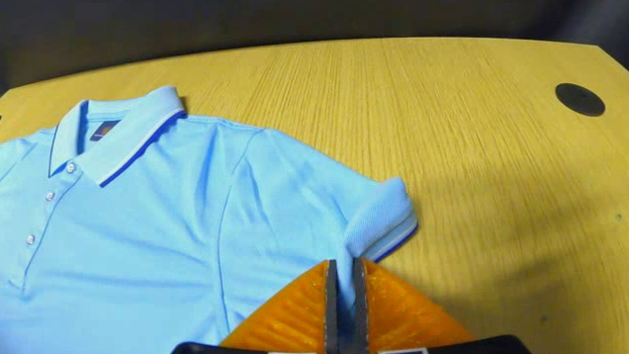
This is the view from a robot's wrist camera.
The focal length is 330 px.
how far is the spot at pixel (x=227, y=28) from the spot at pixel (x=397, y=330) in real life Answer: It comes to 14.3 inches.
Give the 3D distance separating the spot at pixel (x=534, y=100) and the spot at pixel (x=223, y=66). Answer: About 12.3 inches.
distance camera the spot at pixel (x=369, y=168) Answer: Roughly 7.7 inches from the viewpoint.
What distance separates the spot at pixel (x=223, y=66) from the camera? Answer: 12.6 inches.
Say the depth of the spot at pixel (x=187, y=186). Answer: The depth is 8.2 inches.
